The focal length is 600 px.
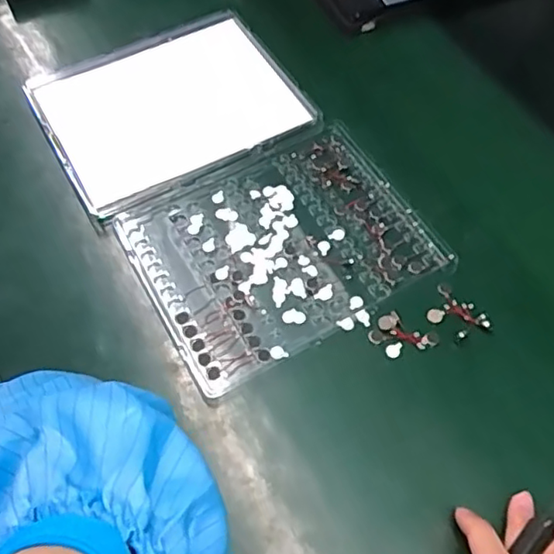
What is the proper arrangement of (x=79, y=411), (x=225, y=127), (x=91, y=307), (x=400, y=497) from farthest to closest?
(x=225, y=127), (x=91, y=307), (x=400, y=497), (x=79, y=411)

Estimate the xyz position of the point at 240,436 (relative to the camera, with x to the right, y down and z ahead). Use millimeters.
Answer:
(-24, 103, 395)

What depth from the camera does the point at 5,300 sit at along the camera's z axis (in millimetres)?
447

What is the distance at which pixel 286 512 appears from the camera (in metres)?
0.377

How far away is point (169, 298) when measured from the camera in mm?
444

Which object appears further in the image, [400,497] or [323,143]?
[323,143]

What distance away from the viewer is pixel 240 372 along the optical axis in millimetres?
414

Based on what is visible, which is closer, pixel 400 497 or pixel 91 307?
pixel 400 497

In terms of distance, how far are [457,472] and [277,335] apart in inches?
5.79

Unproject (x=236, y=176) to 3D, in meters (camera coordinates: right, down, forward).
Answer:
(-0.033, -0.083, 0.495)

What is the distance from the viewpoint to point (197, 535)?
0.195m

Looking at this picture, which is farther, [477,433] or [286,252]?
[286,252]

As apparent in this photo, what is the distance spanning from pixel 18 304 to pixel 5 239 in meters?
0.064

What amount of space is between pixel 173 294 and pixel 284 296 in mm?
82

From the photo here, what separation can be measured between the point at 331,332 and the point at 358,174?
144mm

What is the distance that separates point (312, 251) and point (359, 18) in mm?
288

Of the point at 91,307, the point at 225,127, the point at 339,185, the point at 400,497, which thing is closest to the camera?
the point at 400,497

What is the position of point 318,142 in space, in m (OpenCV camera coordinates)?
(0.036, -0.116, 0.512)

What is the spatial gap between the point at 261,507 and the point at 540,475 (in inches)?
6.86

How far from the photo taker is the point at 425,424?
15.76 inches

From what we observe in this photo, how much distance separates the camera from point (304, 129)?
0.513 meters

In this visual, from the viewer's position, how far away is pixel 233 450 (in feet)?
1.280

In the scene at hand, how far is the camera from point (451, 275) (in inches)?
17.69
